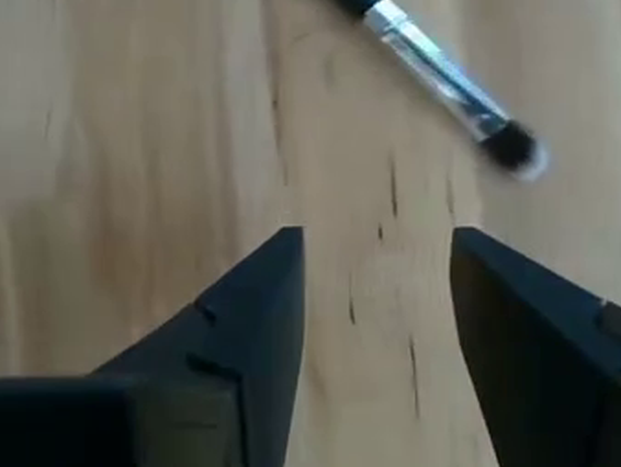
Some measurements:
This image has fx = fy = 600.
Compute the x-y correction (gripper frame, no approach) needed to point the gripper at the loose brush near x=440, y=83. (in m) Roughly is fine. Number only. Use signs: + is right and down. 0.02, -0.02
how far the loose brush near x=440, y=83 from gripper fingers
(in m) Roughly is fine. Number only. 0.05
